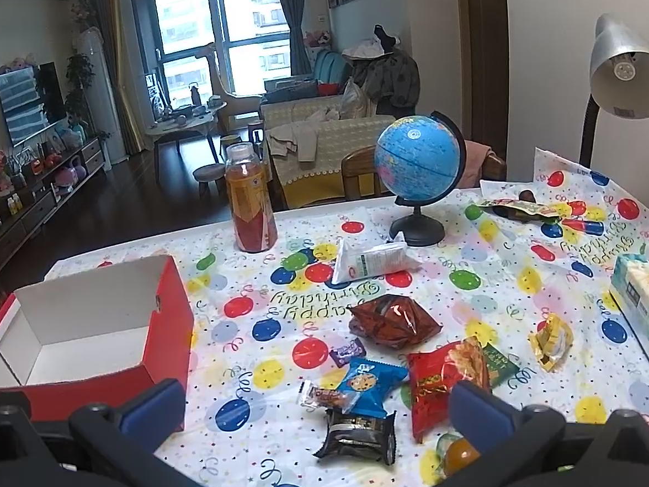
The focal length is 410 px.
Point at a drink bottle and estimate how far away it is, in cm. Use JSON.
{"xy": [250, 206], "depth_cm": 67.3}
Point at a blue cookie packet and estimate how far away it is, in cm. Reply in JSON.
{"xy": [367, 386], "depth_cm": 40.1}
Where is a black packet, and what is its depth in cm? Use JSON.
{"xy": [359, 435], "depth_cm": 36.3}
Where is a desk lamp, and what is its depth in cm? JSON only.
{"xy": [627, 71], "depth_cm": 41.5}
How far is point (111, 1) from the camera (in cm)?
351.2
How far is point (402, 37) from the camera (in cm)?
206.4
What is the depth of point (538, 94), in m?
1.030
